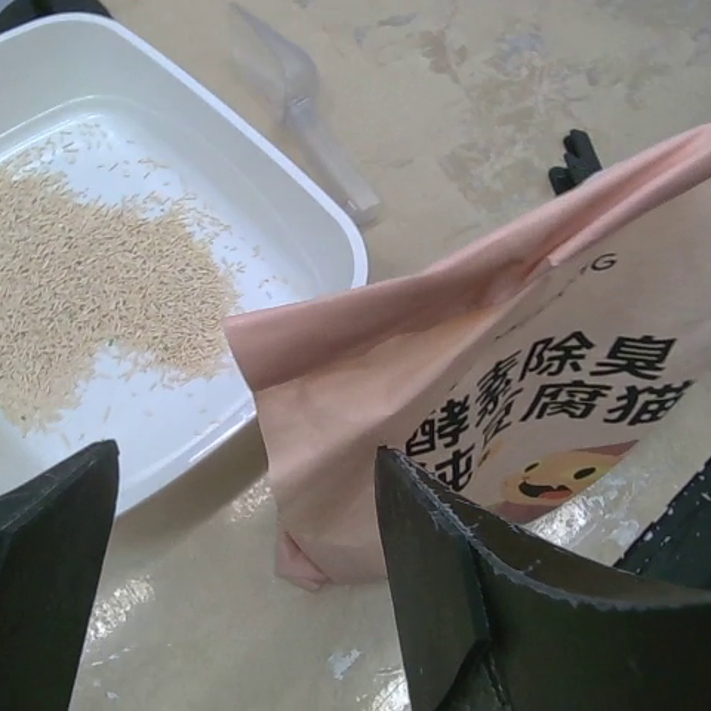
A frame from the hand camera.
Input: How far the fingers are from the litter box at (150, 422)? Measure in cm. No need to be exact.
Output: 26
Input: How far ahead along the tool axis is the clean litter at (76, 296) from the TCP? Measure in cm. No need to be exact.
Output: 24
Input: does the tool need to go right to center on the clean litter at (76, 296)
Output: no
